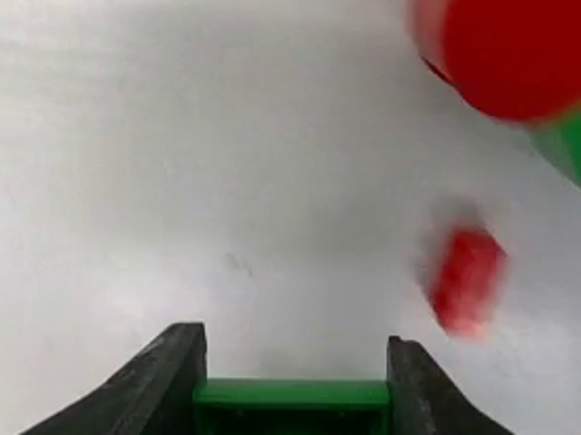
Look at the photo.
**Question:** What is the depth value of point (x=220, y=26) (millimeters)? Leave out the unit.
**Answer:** 191

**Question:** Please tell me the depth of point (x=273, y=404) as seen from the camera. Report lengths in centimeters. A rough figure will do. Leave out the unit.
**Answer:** 13

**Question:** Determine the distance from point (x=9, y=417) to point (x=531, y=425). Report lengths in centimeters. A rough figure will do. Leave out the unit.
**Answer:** 15

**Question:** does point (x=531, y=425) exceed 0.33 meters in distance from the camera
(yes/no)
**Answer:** no

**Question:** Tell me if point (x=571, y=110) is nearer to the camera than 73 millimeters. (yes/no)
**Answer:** no

